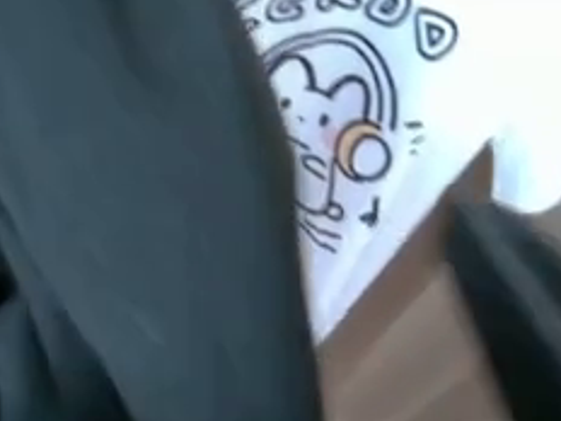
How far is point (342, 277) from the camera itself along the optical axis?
2.427ft

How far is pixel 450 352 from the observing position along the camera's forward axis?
3.224ft

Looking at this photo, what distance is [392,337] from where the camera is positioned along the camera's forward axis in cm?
96.6

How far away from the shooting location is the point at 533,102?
0.629 metres

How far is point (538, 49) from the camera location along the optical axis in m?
0.585

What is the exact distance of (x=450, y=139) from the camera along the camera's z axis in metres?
0.638

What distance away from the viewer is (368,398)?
1.122 meters

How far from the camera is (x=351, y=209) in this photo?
2.238 feet

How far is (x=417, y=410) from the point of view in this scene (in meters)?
1.097
